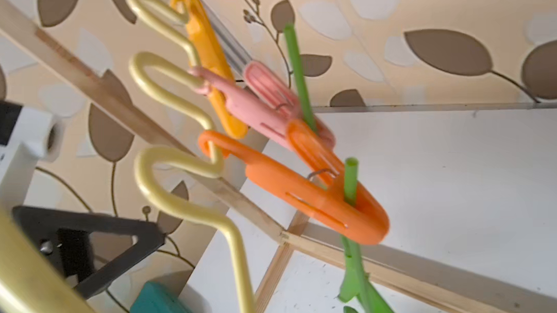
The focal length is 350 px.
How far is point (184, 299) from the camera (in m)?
0.690
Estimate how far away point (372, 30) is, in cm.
47.1
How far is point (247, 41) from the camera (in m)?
0.681
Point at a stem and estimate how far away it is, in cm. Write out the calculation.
Pixel: (497, 73)
Edges: (493, 70), (540, 101)
Size in the image = sqrt((540 - 493)**2 + (101 - 70)**2) = 56 px
True size ~ 6.5 cm
Depth = focal length * true size / size in the image = 350 * 6.5 / 56 = 40.6 cm
